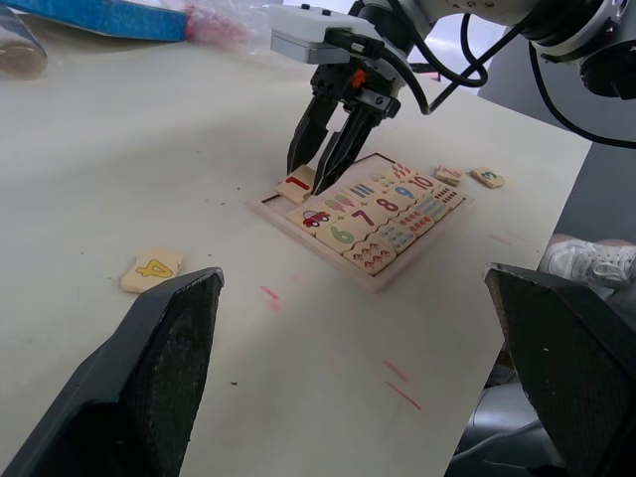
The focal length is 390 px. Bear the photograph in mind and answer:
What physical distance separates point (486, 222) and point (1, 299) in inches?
14.72

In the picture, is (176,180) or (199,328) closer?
(199,328)

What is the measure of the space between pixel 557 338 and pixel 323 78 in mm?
266

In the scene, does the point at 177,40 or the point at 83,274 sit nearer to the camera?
the point at 83,274

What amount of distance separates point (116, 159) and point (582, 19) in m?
0.371

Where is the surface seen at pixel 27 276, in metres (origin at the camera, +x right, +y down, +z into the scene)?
(-0.163, 0.022, 0.216)

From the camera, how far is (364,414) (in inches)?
7.61

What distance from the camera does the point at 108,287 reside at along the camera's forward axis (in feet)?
0.726

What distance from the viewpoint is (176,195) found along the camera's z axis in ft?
1.008

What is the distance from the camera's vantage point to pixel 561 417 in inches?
2.86

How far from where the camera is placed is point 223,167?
0.354 meters

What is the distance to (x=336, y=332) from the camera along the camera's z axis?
0.760 ft

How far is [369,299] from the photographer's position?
25.9cm

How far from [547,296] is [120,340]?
3.12 inches

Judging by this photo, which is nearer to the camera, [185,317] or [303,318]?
[185,317]

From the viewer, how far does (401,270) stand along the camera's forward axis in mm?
290

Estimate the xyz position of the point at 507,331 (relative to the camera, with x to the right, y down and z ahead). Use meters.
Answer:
(0.045, 0.022, 0.093)

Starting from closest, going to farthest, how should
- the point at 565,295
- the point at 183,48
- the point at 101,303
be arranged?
the point at 565,295, the point at 101,303, the point at 183,48

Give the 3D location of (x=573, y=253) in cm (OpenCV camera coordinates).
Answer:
(56.6, 3.5, 86.0)

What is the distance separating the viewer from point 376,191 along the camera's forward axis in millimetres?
372

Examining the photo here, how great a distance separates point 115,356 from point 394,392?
0.175 metres

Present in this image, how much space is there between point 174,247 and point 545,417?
0.232 metres

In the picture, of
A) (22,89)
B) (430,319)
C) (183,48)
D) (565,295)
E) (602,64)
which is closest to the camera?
(565,295)
